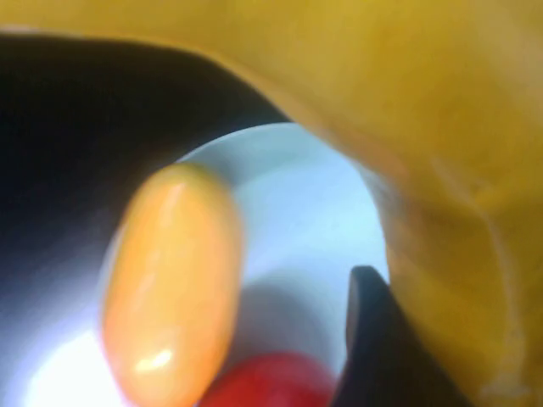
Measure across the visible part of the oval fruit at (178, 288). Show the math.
True size ≈ 5.7 cm
Edges: (109, 277), (238, 298)
Size in pixels = √((238 − 109)² + (298 − 277)²) = 131 px
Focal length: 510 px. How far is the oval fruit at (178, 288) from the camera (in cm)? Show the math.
Depth = focal length × true size ÷ size in pixels = 510 × 5.7 ÷ 131 = 22.2 cm
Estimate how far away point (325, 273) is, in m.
0.280
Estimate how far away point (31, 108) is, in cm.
23.1
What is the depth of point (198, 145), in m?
0.250
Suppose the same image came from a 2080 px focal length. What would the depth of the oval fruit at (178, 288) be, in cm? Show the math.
Depth = focal length × true size ÷ size in pixels = 2080 × 5.7 ÷ 131 = 90.5 cm
